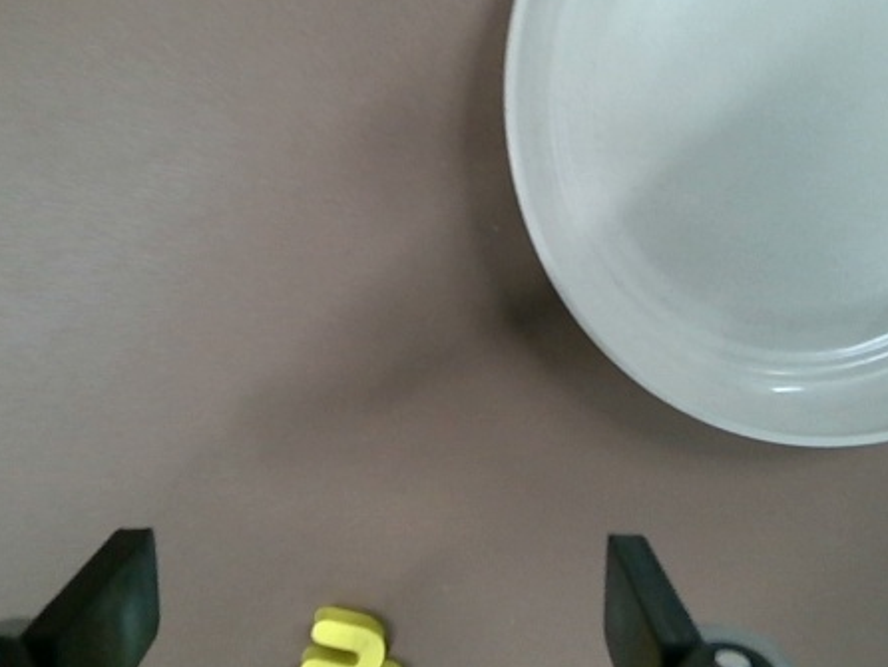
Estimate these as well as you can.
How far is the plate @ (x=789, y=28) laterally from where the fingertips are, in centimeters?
right 11.3

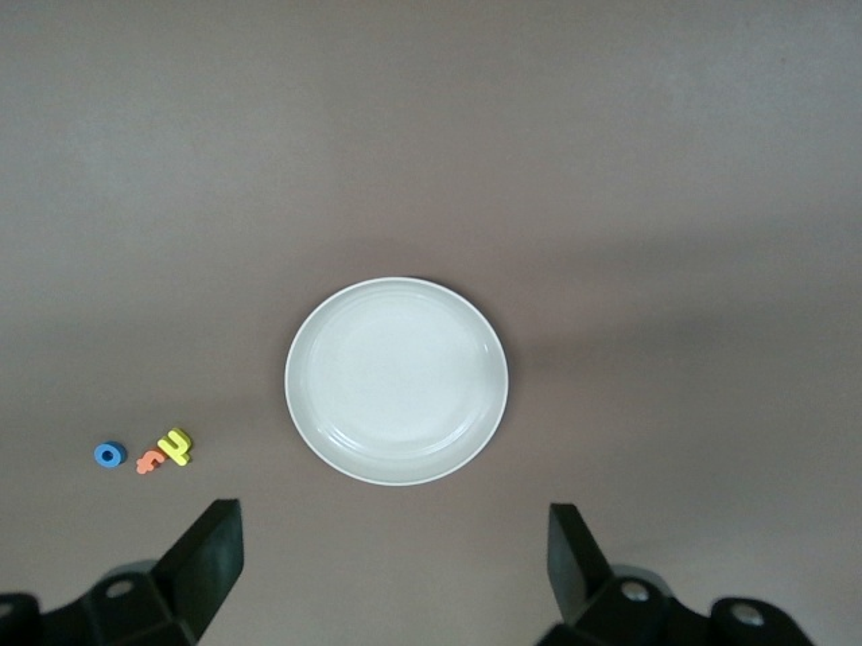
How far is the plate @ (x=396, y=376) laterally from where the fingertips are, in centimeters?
left 2.1

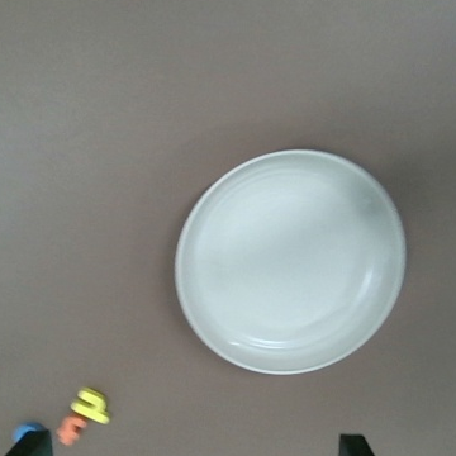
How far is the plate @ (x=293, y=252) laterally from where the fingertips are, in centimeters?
right 6.7

